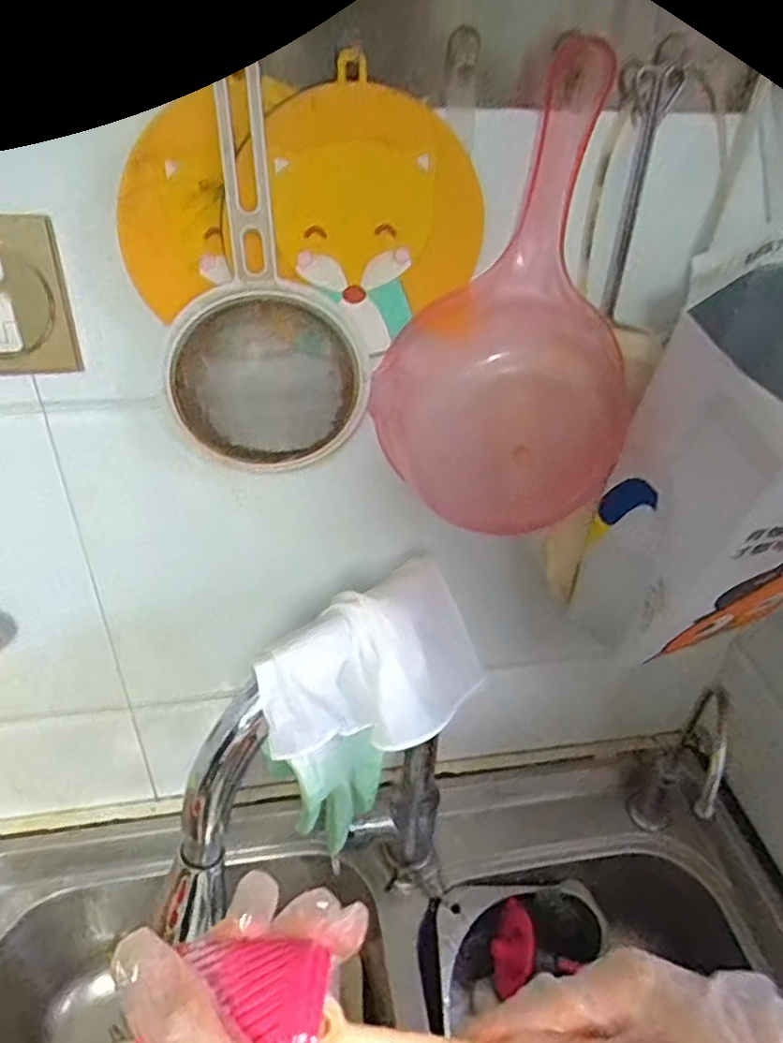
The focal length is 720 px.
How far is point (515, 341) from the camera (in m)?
0.378
